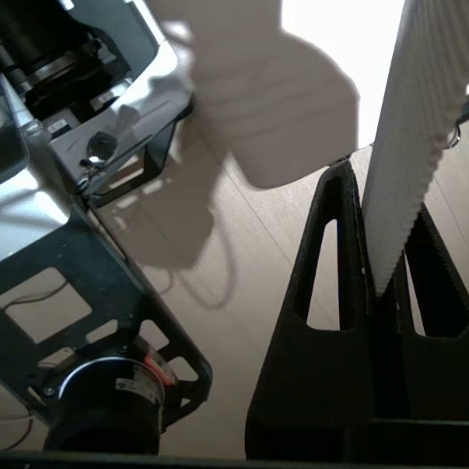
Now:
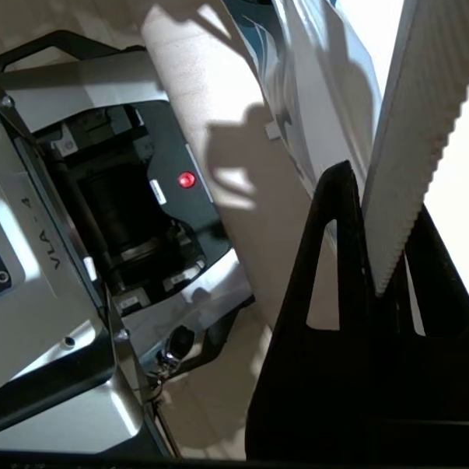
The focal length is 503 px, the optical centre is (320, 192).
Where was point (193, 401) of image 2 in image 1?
[149, 223]
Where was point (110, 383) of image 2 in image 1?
[25, 174]
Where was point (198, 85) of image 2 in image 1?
out of view
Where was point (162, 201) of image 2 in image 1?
[68, 6]
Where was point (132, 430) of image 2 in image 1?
[61, 219]
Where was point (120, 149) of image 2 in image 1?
out of view
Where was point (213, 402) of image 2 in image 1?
[168, 223]
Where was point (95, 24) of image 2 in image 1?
out of view
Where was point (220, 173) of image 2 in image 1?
out of view
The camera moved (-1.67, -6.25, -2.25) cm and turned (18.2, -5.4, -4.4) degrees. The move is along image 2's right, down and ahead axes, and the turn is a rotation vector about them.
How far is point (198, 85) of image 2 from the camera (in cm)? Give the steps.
In image 1: out of view, so can't triangulate
Estimated depth ≈ 30.0 cm
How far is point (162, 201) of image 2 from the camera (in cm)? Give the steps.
In image 1: (68, 6)
Lens distortion: small
Corrected for the turn = (68, 6) rotated by (-18.2, 5.4, 4.4) degrees = (146, 162)
Parallax in y = 162 − 201 = -39 px
Pixels from centre = 162 − 192 = -30 px
Depth = (focal length × move down − pixels from centre × move ahead) / parallax = (503 × (-6.25) − (-30) × (-2.25)) / (-39) = (-3143.75 − 67.5) / (-39) = -3211.25 / (-39) = 82.3 cm
